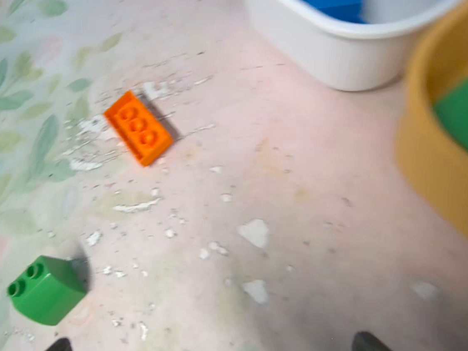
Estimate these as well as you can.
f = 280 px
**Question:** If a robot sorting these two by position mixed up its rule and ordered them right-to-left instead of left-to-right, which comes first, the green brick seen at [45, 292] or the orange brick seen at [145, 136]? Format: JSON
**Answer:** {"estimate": "the orange brick"}

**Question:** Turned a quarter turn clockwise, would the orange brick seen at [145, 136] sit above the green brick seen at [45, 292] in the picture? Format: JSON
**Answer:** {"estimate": "no"}

